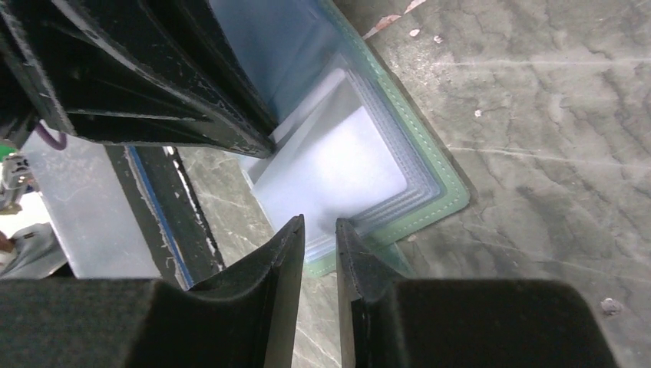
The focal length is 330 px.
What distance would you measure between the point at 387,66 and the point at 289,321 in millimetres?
97

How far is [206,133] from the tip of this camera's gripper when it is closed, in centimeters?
6.6

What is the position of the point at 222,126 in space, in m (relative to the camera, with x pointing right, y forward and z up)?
(-0.047, 0.144, 0.024)

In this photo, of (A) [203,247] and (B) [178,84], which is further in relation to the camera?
(A) [203,247]

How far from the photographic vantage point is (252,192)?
193 mm

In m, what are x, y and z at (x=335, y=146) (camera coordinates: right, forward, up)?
(0.002, 0.148, 0.016)

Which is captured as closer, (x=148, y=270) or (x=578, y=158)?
(x=578, y=158)

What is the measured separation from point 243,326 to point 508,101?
10.2cm

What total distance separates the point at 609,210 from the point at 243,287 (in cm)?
10.7

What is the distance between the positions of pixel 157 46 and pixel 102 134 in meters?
0.059

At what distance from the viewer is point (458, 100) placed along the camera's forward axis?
0.379 ft

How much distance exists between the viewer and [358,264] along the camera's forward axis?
0.088 m

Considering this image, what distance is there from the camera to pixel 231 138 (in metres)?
0.152

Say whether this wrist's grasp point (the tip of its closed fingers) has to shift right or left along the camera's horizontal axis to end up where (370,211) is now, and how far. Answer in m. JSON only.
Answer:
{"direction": "right", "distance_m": 0.023}

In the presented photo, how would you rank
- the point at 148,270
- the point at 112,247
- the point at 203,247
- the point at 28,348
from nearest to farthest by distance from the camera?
the point at 28,348, the point at 203,247, the point at 148,270, the point at 112,247

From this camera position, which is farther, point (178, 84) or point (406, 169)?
point (406, 169)

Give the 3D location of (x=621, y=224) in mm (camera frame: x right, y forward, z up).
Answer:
(86, 98, -12)

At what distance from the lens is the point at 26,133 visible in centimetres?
12.0

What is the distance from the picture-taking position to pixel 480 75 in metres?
0.109

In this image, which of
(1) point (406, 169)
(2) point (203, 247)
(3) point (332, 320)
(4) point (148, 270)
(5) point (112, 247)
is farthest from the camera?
(5) point (112, 247)

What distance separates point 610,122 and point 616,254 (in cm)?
4.1

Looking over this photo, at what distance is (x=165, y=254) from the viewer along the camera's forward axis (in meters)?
0.305

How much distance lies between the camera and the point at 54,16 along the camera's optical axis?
0.090m

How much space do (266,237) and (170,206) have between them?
4.62 inches

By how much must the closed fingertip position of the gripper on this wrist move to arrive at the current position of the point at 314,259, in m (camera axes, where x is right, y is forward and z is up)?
(-0.003, 0.030, -0.023)

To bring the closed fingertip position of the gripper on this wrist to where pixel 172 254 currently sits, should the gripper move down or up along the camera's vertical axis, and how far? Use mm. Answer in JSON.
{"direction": "down", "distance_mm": 45}

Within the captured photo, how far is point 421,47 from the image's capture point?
118 mm
